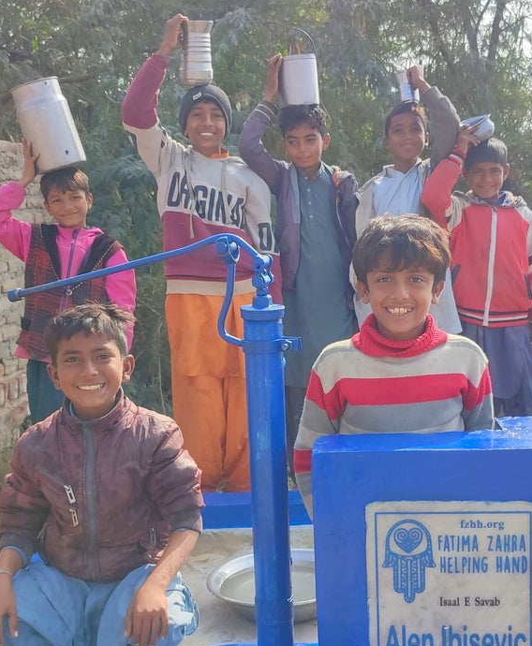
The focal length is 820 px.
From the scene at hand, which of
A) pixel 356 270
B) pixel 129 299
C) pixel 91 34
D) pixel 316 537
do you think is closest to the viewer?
pixel 316 537

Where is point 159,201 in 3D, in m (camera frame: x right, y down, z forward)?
(-0.44, -0.50, 3.38)

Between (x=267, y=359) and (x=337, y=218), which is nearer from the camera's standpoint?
(x=267, y=359)

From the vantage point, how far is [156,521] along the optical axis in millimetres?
2164

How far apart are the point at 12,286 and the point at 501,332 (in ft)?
10.2

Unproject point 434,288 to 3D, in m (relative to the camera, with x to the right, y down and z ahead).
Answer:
(0.41, -0.08, 2.05)

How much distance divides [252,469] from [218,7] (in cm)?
649

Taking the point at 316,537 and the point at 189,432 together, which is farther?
the point at 189,432

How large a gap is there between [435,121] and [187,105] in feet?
3.26

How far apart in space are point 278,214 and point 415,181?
0.57 meters

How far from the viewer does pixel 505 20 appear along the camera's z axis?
26.4 feet

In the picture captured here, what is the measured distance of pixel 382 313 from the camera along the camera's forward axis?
6.46 feet

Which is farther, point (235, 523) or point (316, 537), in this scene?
point (235, 523)

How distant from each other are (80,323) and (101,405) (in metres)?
0.22

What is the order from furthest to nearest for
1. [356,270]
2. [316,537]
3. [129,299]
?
[129,299] → [356,270] → [316,537]

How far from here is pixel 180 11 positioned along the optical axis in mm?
7102

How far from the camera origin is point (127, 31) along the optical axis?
23.0 ft

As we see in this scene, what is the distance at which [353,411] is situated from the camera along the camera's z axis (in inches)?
78.3

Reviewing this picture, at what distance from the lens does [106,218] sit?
19.9 feet

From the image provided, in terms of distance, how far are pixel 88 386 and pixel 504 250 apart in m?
2.11

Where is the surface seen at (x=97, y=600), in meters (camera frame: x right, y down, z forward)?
(-0.43, 0.72, 2.09)

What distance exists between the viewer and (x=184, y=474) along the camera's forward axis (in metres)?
2.08

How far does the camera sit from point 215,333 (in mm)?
3328
